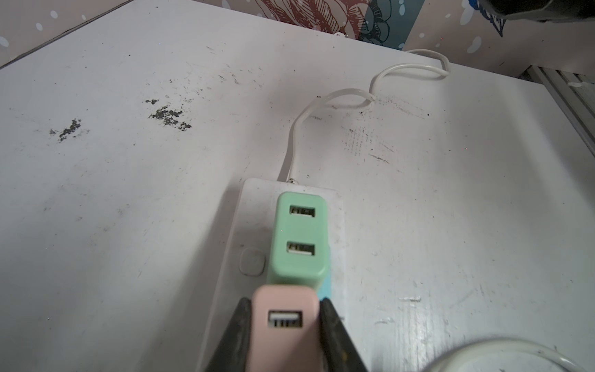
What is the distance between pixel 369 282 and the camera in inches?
7.03

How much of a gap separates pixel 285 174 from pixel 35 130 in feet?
0.807

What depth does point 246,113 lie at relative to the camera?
0.856 ft

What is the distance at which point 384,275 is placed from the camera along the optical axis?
18.3 centimetres

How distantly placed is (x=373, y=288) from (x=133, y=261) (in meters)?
0.174

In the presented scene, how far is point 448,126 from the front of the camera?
0.297 meters

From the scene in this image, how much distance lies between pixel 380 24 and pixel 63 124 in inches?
19.49

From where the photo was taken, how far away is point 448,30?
41.2 cm

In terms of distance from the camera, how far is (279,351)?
0.258 feet

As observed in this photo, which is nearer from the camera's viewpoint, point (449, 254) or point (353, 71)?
point (449, 254)

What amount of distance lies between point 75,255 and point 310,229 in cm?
17.3

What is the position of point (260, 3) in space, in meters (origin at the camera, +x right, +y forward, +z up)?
(-0.075, 0.446, 0.341)

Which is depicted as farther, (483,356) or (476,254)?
(476,254)

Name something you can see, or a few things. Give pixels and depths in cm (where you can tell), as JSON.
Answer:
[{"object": "green plug", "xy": [298, 238], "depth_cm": 10.1}, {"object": "power strip", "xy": [251, 228]}, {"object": "pink plug", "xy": [282, 350], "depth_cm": 7.9}]

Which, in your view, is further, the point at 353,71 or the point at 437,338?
the point at 353,71

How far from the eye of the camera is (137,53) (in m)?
0.296

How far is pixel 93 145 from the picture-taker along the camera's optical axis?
0.208 metres

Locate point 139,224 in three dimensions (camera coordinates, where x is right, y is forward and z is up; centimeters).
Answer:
(-12.4, 17.5, -2.8)
